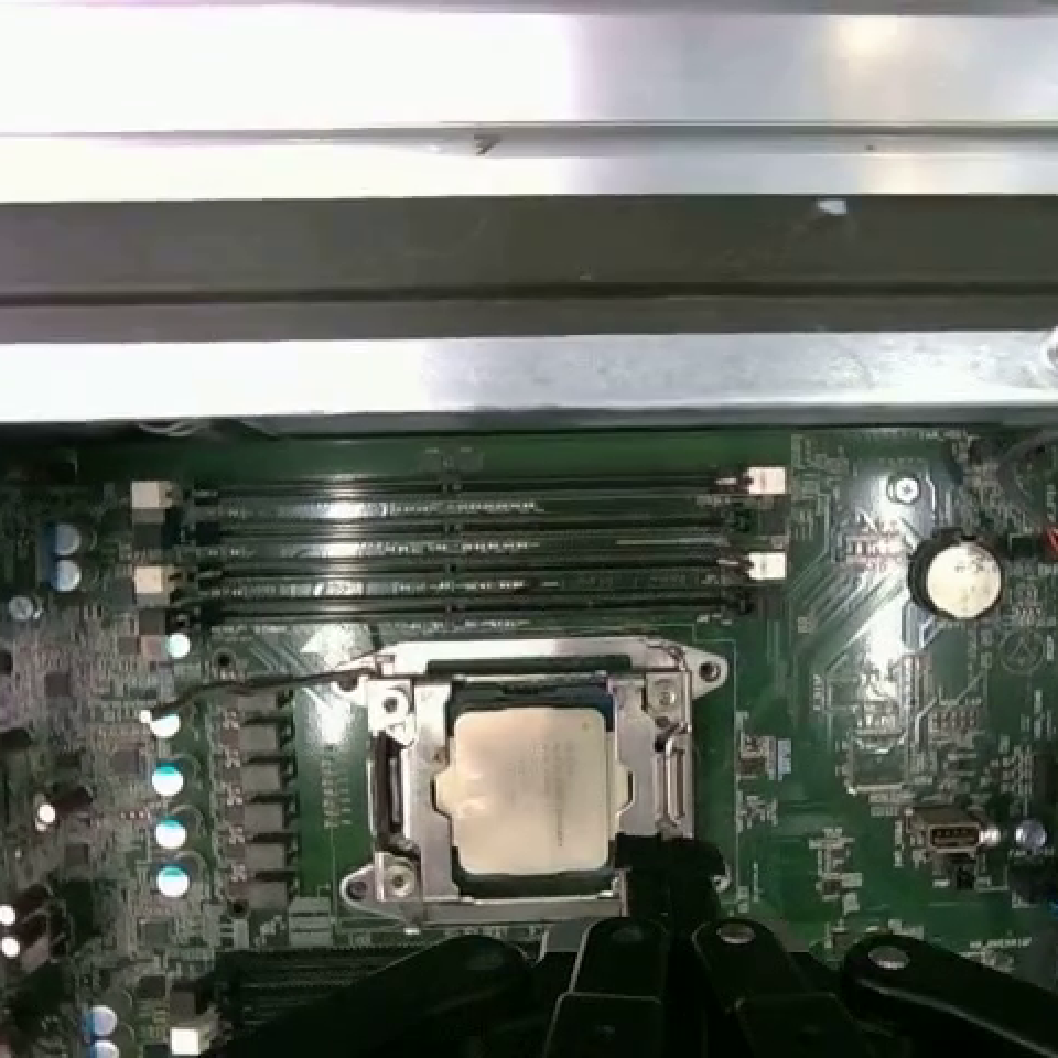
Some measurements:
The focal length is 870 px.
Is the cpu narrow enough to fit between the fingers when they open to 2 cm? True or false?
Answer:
false
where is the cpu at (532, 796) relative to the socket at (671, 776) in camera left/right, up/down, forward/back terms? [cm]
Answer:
3.6 cm to the left / 0.4 cm down / 0.3 cm back
